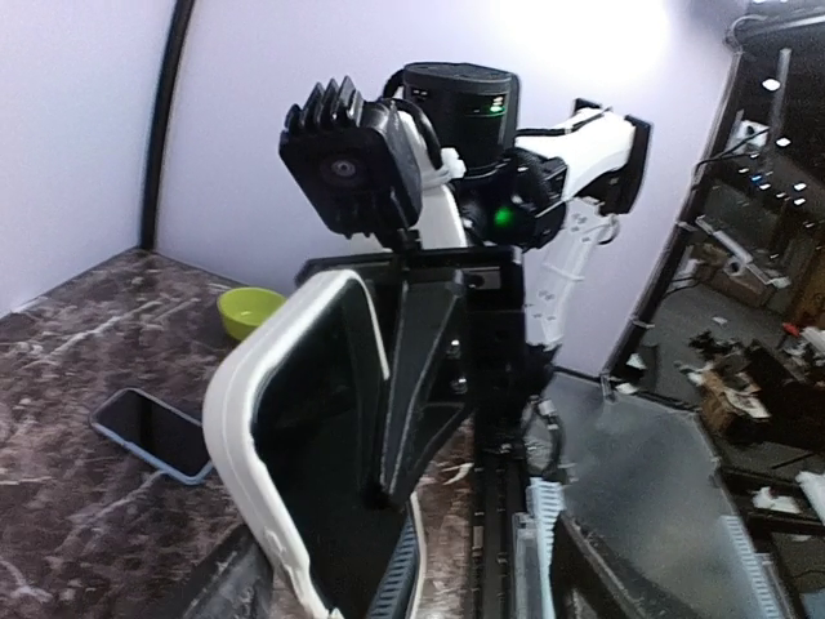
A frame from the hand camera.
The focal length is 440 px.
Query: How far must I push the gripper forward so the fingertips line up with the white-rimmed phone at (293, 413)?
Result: 1.4 cm.
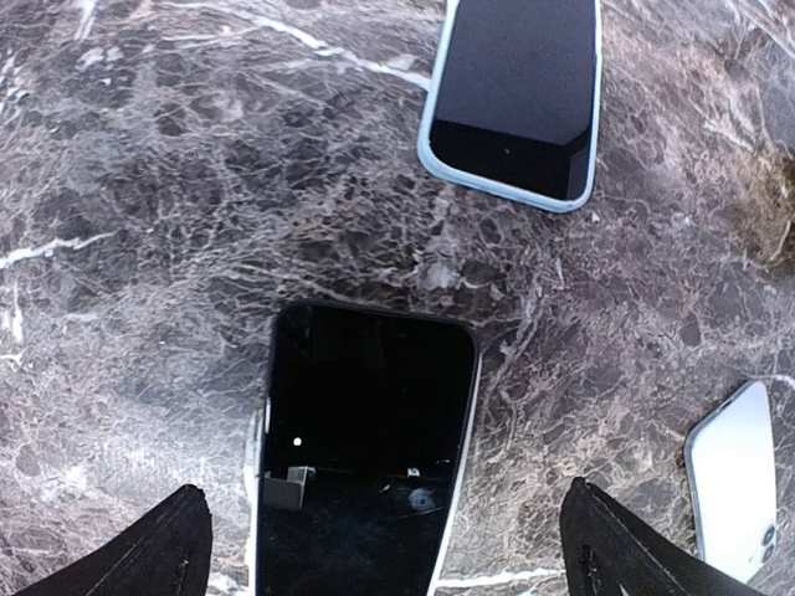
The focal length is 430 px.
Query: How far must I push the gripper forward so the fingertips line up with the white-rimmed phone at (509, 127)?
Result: 11.2 cm.
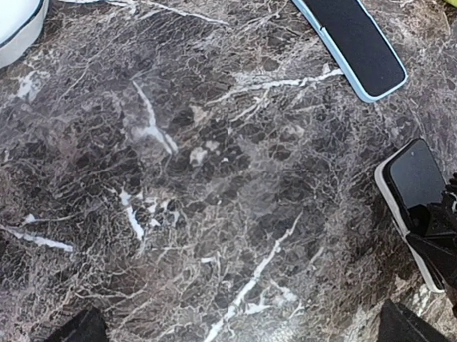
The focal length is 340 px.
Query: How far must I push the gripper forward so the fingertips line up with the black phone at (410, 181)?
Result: 19.2 cm.
